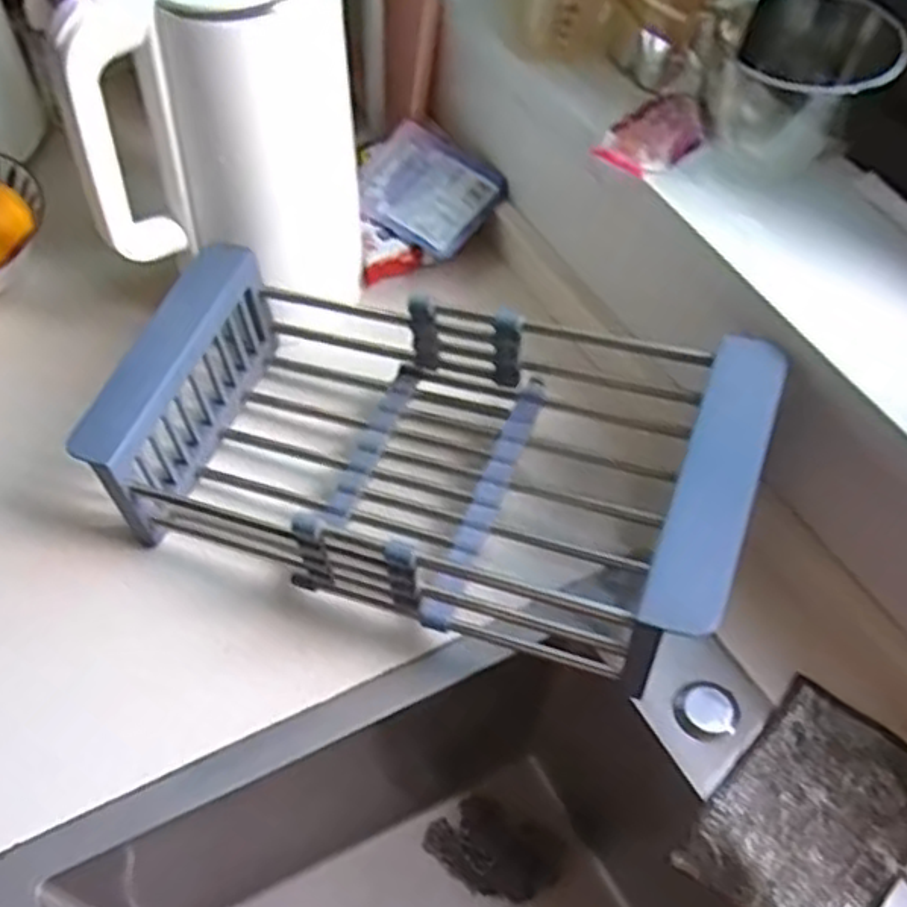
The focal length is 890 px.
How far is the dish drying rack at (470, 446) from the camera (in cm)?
55.9
